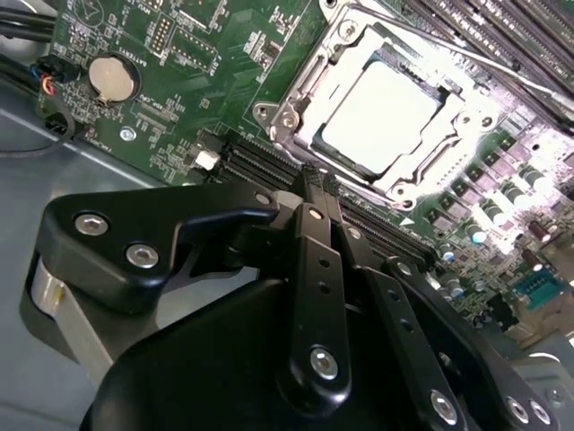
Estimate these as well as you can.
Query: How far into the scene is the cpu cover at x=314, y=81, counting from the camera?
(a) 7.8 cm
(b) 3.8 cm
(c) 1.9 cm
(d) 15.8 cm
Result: (d)
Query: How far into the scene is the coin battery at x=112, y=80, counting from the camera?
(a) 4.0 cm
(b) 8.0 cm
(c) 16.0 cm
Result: (c)
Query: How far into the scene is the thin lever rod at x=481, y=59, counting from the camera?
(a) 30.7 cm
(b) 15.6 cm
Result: (b)
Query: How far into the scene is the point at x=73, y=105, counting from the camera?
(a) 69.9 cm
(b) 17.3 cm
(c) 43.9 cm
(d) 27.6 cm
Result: (b)
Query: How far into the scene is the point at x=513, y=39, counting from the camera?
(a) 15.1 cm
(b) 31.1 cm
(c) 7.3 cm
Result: (a)
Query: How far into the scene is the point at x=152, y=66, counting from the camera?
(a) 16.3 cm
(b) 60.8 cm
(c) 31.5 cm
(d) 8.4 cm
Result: (a)
